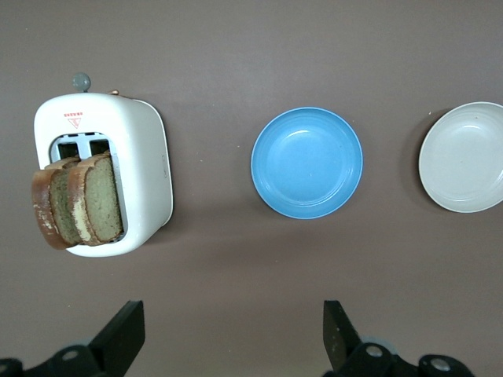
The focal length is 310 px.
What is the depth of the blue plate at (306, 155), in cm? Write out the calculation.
True size ≈ 19.9 cm
Opposite edges: (306, 107), (306, 218)
Apparent size = 218 − 107 = 111 px
Distance = focal length × true size / apparent size = 310 × 19.9 / 111 = 55.6 cm
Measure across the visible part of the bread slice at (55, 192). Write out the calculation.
True size ≈ 10.3 cm
Opposite edges: (55, 163), (56, 248)
Apparent size = √((56 − 55)² + (248 − 163)²) = 85 px
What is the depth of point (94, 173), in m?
0.364
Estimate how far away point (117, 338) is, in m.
0.121
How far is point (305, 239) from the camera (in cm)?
59.1
